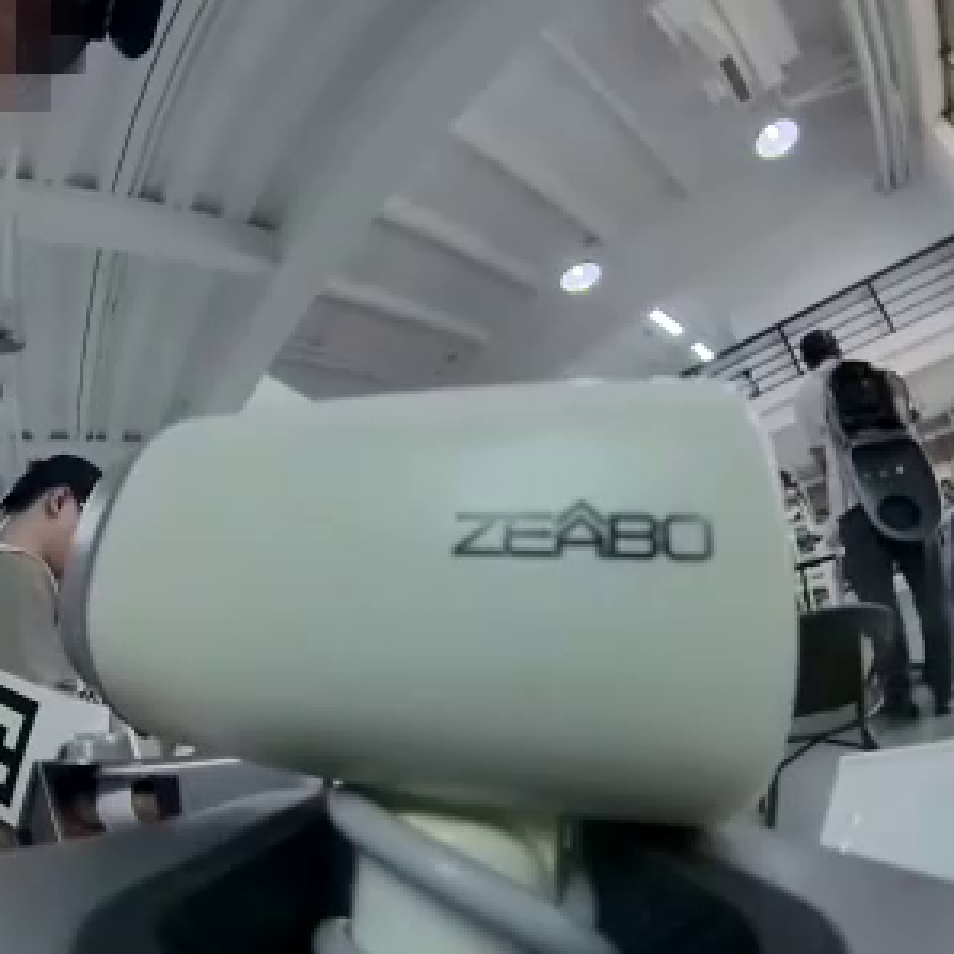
width of the barrel @ (446, 581)?
About 68 mm, judging by the image.
